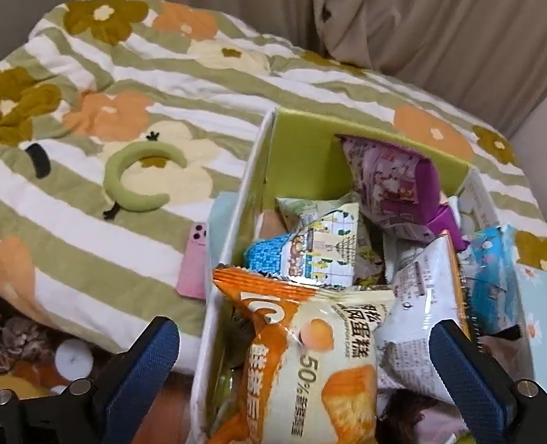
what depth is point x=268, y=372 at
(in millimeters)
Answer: 120 mm, roughly.
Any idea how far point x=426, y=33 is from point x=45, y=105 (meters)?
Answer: 1.314 m
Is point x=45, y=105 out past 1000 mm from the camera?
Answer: nope
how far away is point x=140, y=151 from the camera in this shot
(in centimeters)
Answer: Estimated at 62.9 cm.
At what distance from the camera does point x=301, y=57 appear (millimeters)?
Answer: 1012 mm, roughly.
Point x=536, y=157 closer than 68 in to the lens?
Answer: yep
